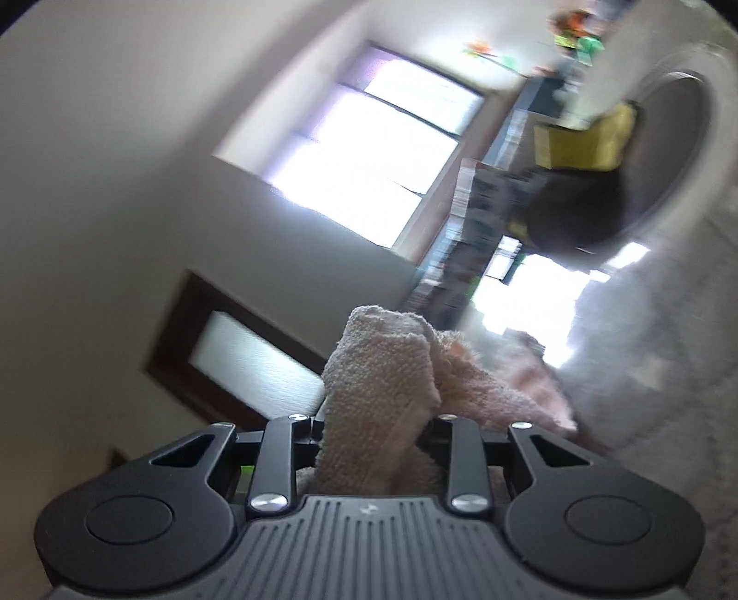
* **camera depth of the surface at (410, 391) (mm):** 100
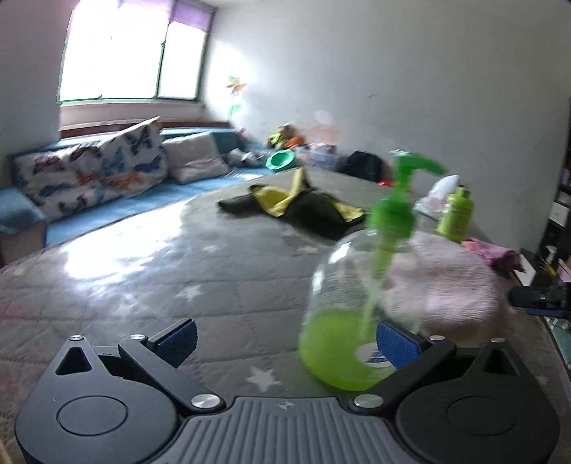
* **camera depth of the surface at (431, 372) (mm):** 68
